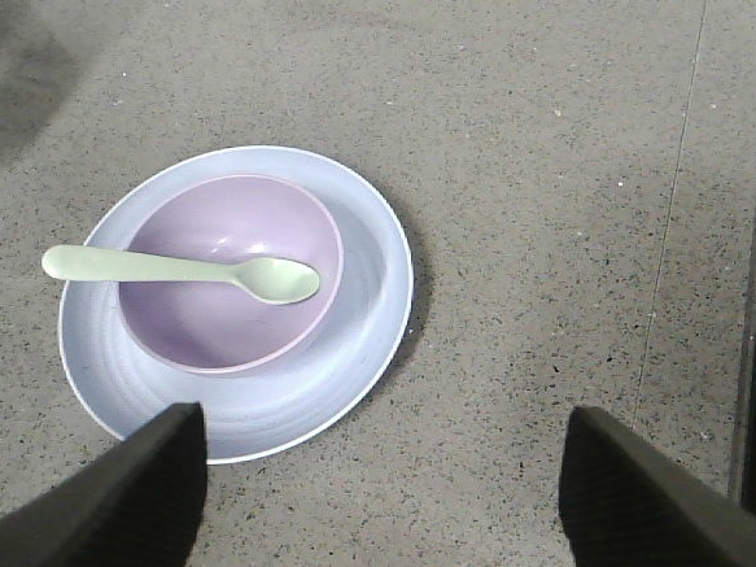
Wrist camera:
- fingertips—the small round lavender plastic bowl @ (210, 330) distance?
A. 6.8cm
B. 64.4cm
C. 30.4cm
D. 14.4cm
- C
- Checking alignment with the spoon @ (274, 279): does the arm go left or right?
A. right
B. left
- B
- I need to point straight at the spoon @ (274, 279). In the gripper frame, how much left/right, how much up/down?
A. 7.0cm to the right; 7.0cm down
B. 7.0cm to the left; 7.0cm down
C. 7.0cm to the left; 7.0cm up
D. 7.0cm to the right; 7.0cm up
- B
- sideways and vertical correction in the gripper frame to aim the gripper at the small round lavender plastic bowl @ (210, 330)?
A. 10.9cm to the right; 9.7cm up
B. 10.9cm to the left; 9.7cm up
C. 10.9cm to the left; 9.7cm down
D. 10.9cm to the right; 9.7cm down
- C
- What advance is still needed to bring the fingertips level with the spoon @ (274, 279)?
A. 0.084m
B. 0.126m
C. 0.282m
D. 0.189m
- C
